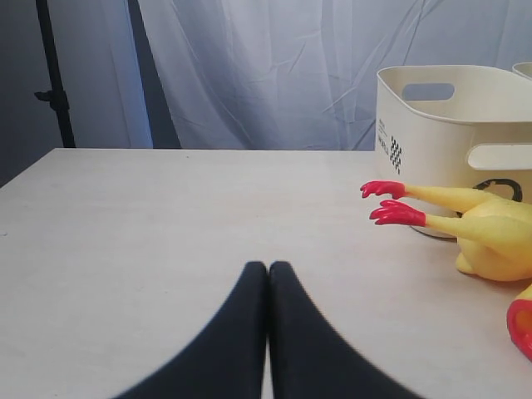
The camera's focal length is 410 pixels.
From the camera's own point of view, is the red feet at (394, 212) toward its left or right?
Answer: right
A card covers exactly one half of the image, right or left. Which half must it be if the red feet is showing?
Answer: left
